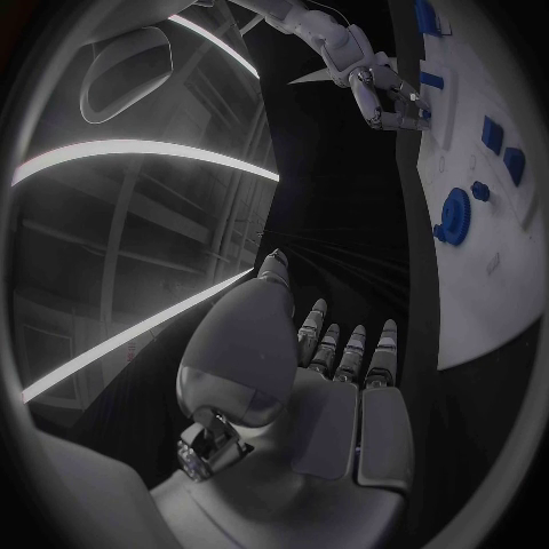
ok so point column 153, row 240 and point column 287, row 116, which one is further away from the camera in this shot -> Point column 153, row 240.
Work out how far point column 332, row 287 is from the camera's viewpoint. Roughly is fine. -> Around 108cm.
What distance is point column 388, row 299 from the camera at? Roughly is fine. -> Around 86cm.
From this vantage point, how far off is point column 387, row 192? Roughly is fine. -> Around 109cm.
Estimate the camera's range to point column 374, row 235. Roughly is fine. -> Around 109cm.
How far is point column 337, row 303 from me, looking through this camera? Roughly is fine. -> Around 101cm.
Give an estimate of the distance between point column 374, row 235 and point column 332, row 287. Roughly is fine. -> Around 50cm.
